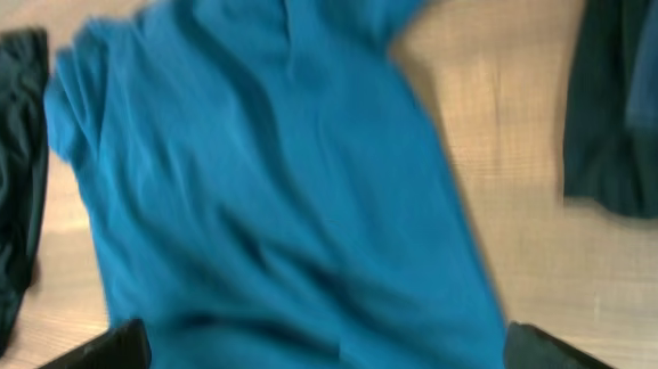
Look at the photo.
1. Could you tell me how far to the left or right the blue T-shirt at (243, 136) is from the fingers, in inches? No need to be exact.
left: 4 inches
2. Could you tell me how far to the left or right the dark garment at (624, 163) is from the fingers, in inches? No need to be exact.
right: 7 inches
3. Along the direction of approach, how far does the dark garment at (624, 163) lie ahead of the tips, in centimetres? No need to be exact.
~15 centimetres
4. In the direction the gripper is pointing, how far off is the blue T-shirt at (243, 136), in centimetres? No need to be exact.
~31 centimetres
